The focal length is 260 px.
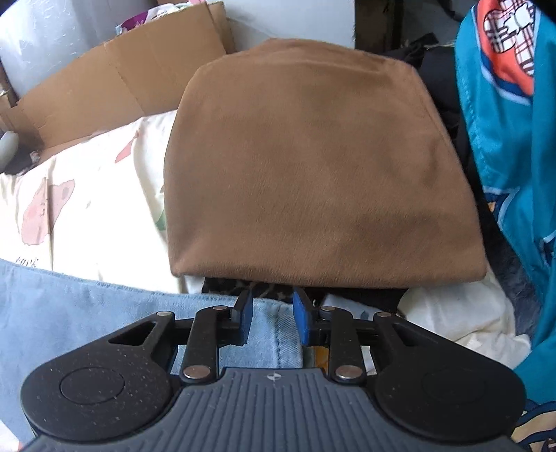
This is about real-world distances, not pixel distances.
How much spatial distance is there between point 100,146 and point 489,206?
1.969 ft

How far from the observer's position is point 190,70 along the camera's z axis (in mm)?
355

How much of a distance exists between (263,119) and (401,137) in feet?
0.377

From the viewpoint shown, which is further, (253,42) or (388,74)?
(253,42)

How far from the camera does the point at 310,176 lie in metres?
0.177

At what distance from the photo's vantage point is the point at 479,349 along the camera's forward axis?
0.145m

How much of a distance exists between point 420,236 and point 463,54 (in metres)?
0.187

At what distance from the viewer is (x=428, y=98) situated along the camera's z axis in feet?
0.687

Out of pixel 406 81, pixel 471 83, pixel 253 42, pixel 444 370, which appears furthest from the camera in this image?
pixel 253 42

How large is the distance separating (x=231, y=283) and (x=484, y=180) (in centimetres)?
24.3

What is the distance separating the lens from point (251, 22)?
0.304 metres

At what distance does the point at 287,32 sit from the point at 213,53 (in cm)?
12.4

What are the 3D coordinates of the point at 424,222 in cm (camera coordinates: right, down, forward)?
(10.0, -1.2, 16.4)

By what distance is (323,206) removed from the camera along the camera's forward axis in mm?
172

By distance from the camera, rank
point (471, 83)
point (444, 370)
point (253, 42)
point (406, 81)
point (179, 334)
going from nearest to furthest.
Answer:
point (444, 370)
point (179, 334)
point (471, 83)
point (406, 81)
point (253, 42)

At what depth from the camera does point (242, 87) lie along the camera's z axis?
0.667 feet

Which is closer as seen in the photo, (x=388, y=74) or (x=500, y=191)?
(x=500, y=191)

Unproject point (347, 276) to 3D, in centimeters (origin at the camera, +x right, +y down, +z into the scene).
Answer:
(4.2, 2.4, 16.4)

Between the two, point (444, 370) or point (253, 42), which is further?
point (253, 42)

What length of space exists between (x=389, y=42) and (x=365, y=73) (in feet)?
1.014

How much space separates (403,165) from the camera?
0.583 ft

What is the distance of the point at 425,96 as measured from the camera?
212mm

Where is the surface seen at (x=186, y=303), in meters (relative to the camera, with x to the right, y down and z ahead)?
(-0.072, 0.048, 0.181)
